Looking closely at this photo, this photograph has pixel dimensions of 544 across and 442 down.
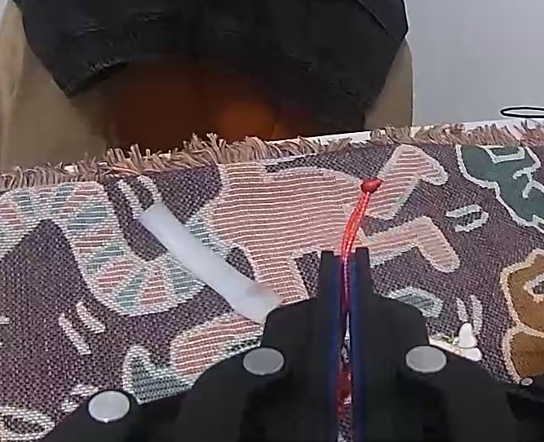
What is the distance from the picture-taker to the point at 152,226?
1.165 feet

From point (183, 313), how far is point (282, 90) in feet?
1.05

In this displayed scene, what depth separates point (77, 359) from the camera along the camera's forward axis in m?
0.29

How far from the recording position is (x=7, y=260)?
0.32 meters

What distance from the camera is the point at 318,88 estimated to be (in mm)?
557

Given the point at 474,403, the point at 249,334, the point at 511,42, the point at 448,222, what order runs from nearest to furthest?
the point at 474,403 → the point at 249,334 → the point at 448,222 → the point at 511,42

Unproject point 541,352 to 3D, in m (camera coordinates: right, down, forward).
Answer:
(0.195, 0.107, 0.328)

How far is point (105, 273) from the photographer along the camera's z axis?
33.6 centimetres

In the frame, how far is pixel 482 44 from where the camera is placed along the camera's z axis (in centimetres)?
115.2

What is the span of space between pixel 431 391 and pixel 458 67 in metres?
1.35

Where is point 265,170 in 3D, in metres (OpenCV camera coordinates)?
(-0.005, -0.039, 0.391)

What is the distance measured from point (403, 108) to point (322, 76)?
140 mm

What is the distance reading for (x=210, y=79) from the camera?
57.1 centimetres

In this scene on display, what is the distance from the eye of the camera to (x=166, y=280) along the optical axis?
0.34 meters

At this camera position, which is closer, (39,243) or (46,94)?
(39,243)

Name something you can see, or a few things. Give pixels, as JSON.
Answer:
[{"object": "red string bracelet", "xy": [359, 211]}]

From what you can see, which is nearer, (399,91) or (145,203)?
(145,203)

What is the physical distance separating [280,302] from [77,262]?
14.4cm
